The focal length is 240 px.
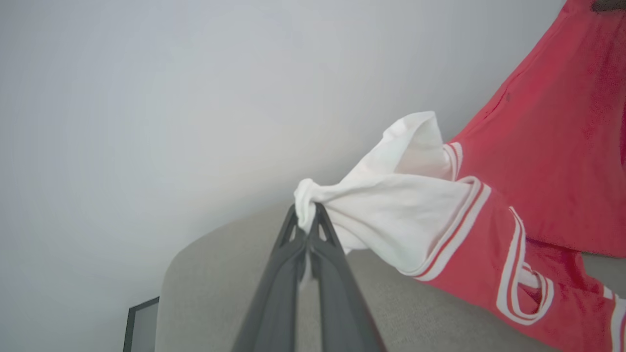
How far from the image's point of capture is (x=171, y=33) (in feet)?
1.015

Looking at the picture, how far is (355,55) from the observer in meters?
0.398

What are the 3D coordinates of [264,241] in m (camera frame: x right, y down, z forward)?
(-0.084, 0.127, 0.417)

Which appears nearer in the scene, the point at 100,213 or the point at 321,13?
the point at 321,13

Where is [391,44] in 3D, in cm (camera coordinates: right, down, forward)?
(13.3, -21.1, 40.2)

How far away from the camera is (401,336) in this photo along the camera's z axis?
10.84 inches

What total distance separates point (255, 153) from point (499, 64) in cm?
54.3

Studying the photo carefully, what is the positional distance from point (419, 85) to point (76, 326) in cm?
102.2

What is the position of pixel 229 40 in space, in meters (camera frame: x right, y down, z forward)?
(-0.118, -0.181, 0.334)

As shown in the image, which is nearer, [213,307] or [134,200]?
[213,307]

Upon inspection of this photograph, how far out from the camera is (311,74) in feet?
1.316

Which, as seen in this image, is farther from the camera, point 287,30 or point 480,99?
point 480,99

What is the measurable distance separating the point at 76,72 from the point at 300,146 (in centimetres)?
36.2

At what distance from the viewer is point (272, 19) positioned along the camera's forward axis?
1.088 ft

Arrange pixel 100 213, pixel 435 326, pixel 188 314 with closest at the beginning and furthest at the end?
pixel 435 326
pixel 188 314
pixel 100 213

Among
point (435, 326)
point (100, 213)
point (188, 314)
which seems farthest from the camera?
point (100, 213)

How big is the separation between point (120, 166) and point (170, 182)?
0.089 metres

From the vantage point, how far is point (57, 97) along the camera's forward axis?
0.321 metres

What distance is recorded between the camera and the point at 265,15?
326mm

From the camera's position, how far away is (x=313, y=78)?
40.7 centimetres

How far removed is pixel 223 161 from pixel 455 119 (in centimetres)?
52.9

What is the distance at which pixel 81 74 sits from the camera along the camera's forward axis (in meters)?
0.311

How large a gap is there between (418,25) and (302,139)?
0.283m
